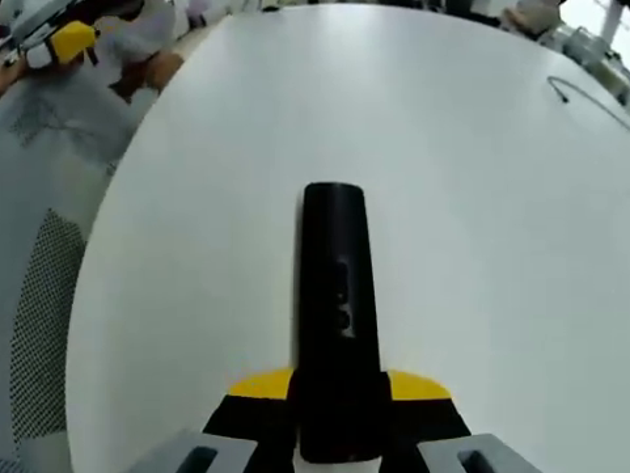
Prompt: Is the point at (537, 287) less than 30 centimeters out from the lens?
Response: Yes

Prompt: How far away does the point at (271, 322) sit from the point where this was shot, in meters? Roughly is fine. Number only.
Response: 0.14

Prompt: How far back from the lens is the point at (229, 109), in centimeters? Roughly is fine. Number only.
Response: 25

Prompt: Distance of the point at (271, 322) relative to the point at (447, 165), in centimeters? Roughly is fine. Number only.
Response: 17

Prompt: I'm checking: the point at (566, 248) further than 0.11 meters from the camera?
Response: Yes

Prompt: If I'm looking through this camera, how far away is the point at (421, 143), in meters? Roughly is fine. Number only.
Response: 0.21

